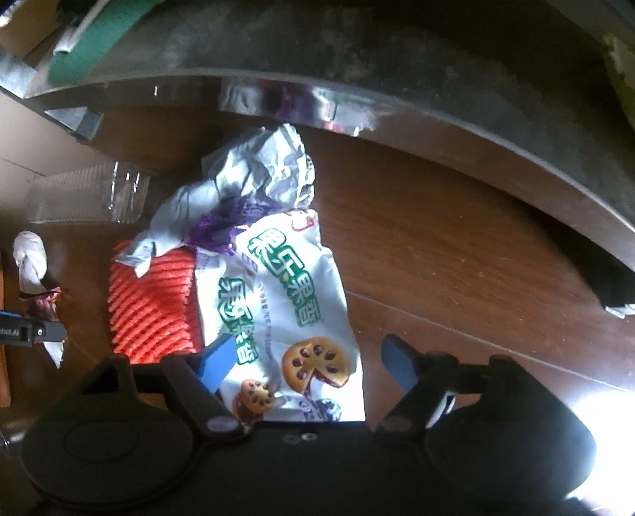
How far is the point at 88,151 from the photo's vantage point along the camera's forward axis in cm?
26.1

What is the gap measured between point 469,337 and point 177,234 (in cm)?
20.5

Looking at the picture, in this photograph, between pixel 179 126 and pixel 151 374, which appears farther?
pixel 179 126

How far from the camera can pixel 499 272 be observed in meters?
0.179

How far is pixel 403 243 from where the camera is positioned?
7.62 inches

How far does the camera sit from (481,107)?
85 mm

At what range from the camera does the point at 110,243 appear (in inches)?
9.30

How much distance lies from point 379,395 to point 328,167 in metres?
0.164

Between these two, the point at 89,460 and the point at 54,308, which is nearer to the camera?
the point at 89,460

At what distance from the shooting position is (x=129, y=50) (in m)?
0.106

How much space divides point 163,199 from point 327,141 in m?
0.144

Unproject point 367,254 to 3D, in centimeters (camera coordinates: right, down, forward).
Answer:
(4.0, -1.1, 19.7)

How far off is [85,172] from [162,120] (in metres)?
0.116

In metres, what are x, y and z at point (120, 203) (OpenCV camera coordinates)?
(-0.178, -0.064, 0.240)

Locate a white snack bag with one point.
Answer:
(286,302)

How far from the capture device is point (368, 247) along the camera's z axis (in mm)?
197

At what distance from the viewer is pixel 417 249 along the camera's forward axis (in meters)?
0.191

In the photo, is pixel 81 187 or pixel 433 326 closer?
pixel 433 326
